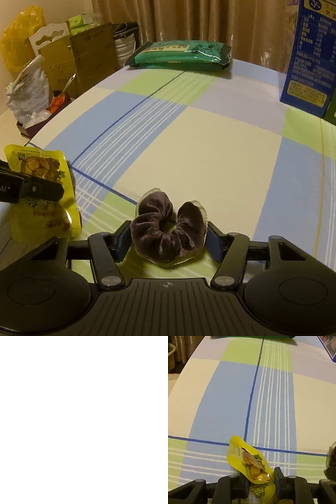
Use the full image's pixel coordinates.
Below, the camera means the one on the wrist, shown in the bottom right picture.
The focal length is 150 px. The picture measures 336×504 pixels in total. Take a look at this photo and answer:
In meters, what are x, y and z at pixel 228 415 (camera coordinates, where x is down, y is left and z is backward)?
(-0.007, 0.034, -0.221)

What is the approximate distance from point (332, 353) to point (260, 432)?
0.340 meters

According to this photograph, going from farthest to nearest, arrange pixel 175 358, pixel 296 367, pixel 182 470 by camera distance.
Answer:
1. pixel 175 358
2. pixel 296 367
3. pixel 182 470

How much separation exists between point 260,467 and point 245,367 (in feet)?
0.696

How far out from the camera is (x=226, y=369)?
0.901 feet

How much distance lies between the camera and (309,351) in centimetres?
37.1

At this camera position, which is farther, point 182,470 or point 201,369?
point 201,369

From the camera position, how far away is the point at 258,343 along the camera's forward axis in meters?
0.347

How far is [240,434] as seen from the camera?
0.207m

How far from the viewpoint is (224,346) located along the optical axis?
319 millimetres

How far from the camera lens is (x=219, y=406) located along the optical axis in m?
0.227

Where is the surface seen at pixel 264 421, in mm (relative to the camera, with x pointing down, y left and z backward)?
(2, -17, -223)

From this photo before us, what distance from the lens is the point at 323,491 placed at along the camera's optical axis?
0.076 m

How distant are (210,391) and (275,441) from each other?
0.428 ft

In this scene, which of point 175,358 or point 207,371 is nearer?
point 207,371

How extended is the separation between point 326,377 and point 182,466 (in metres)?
0.334

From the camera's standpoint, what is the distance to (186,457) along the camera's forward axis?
178 millimetres
